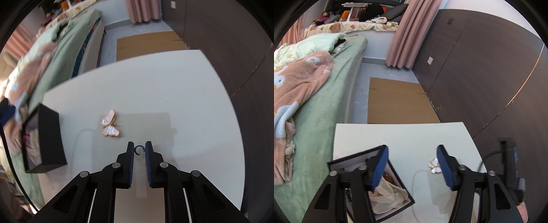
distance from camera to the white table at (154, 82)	17.0 centimetres
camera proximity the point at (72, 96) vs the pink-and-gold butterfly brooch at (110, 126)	the pink-and-gold butterfly brooch at (110, 126)
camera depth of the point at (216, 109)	13.5 centimetres
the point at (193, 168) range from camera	12.0 centimetres
